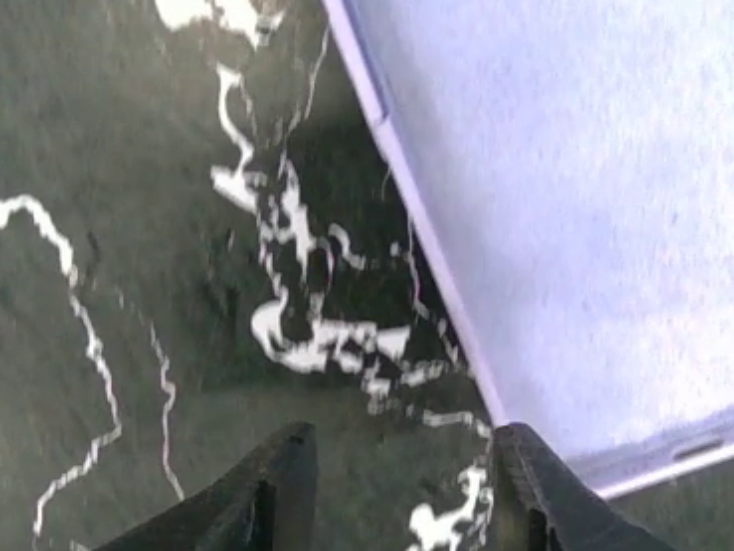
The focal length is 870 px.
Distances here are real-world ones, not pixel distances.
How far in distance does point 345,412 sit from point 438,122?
0.207 ft

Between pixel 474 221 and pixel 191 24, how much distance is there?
6.2cm

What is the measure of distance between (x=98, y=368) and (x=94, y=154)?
43mm

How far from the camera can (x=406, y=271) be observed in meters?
0.171

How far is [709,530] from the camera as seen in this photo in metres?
0.190

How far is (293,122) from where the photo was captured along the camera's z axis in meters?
0.162

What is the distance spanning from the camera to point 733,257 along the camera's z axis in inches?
6.59

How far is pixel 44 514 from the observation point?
18.9 centimetres

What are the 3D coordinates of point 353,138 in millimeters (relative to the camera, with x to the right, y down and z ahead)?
(-2, -25, 163)

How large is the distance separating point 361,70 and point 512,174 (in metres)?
0.034

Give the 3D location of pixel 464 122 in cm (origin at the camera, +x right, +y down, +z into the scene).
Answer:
(1.8, -2.8, 16.1)

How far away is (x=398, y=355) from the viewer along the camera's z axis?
0.177 meters

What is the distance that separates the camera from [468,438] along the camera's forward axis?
18.3 centimetres

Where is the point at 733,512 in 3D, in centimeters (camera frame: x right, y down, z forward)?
(8.4, 5.4, 18.8)

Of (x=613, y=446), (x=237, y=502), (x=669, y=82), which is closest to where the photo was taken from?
(x=237, y=502)

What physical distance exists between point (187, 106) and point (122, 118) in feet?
0.040

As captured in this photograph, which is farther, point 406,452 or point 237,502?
point 406,452

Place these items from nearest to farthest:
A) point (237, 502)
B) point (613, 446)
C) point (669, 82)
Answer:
point (237, 502), point (669, 82), point (613, 446)

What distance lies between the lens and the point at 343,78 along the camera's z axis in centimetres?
16.0

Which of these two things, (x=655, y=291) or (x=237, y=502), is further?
(x=655, y=291)

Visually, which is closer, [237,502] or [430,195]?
[237,502]

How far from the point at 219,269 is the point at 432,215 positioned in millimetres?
43

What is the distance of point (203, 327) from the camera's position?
17.5 centimetres
